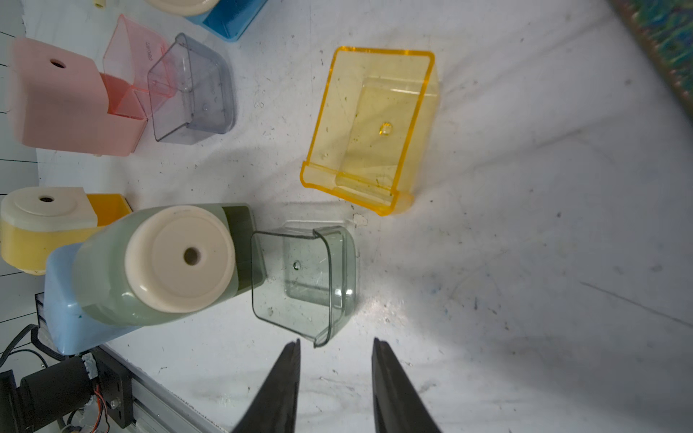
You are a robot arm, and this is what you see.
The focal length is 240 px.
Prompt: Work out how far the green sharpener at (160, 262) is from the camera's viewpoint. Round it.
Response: 11 centimetres

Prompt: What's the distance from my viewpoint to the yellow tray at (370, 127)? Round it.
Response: 13 centimetres

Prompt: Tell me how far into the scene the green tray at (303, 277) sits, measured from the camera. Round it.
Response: 16 centimetres

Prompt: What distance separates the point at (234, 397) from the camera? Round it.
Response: 21 centimetres

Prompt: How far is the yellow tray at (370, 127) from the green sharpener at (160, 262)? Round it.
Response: 12 centimetres

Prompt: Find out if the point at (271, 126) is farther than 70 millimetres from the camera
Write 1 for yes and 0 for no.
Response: 1

